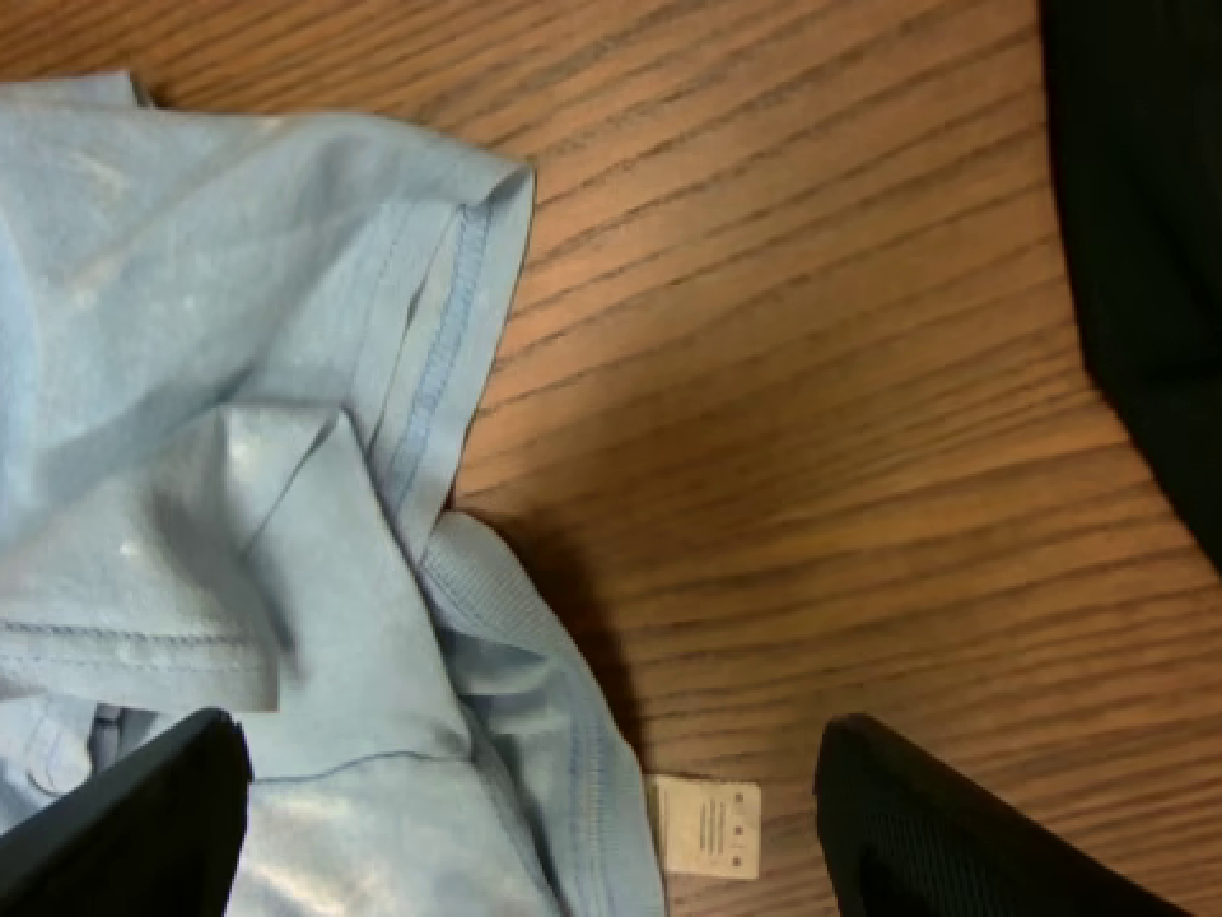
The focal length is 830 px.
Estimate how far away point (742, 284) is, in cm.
18.7
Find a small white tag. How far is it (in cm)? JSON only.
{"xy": [703, 811], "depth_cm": 20.6}
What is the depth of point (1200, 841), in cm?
19.0
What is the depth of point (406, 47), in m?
0.190
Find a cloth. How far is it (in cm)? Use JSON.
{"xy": [98, 403], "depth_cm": 18.1}
